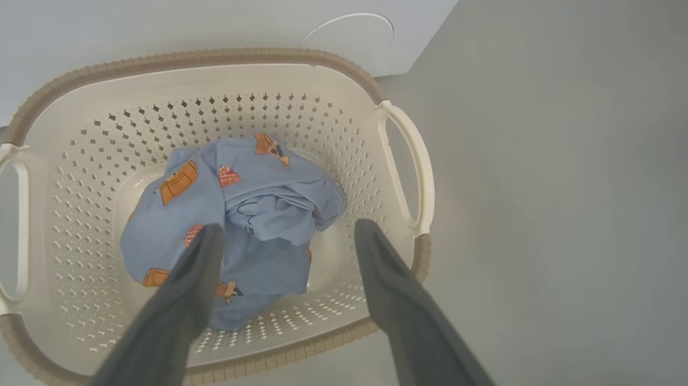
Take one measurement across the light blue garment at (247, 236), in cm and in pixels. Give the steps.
Real size ~ 15.0 cm
Endpoints: (150, 184), (308, 269)
Apparent size = sqrt((308 - 150)**2 + (269 - 184)**2) = 179 px
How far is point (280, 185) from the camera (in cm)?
26.3
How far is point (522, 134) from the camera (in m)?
0.44
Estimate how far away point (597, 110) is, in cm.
47.2
